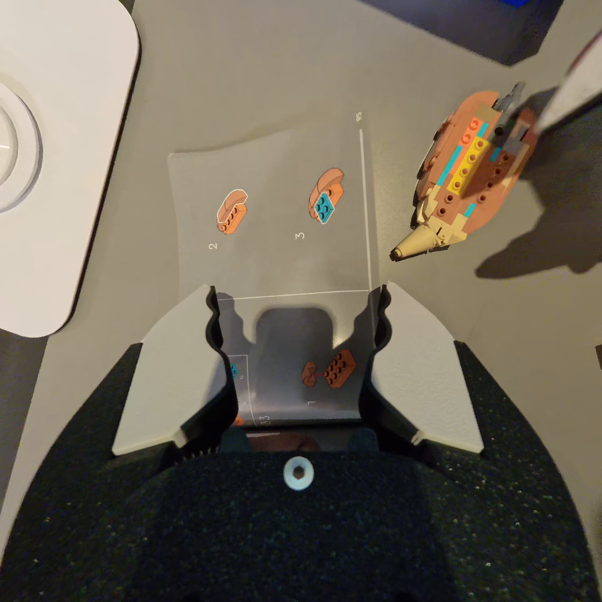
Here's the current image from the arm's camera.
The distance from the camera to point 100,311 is 17.7 centimeters.
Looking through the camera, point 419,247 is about 15.0 centimeters away.
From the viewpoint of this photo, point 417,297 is 16.7 centimeters away.
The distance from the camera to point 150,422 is 6.3 centimeters.
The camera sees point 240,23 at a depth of 15.7 centimeters.
